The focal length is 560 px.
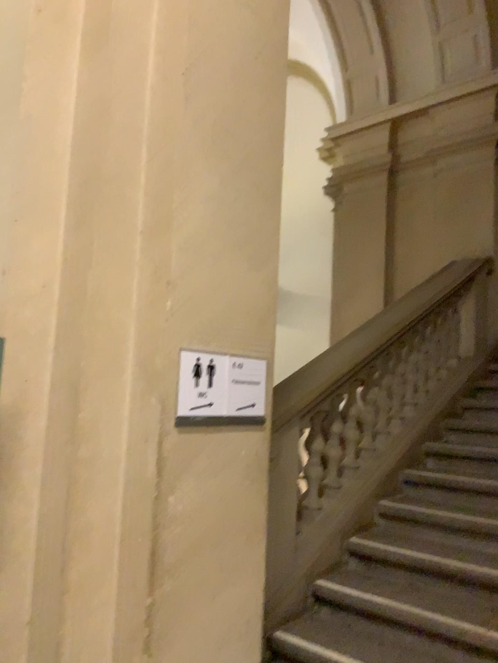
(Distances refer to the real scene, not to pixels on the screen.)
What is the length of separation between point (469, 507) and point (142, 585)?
6.95 ft

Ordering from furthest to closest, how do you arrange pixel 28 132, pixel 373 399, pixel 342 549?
pixel 373 399
pixel 342 549
pixel 28 132

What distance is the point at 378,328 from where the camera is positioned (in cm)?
381

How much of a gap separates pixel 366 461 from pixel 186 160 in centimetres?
239

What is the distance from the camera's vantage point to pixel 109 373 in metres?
1.73

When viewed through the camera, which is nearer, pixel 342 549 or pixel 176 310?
pixel 176 310

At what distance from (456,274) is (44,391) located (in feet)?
12.1

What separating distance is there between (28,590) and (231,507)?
0.66m

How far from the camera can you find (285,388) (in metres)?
2.99

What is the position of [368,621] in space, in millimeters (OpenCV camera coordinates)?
(559, 1381, 2629)

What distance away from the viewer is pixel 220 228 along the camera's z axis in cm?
191

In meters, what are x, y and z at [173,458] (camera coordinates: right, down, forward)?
(-0.23, 0.40, 1.71)

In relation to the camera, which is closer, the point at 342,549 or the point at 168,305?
the point at 168,305

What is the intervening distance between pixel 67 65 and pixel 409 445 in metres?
3.01

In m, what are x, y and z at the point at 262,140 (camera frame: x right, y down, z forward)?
(0.04, -0.71, 2.09)

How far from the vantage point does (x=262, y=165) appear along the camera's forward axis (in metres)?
2.09

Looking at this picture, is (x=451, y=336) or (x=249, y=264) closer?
(x=249, y=264)

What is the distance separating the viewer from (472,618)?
2.40m

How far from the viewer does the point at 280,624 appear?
259 cm

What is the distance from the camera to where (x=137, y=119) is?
185 centimetres

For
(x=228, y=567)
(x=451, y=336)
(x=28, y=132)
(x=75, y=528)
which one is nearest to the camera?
(x=75, y=528)

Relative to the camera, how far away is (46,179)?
1.77 meters

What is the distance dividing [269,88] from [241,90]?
173mm
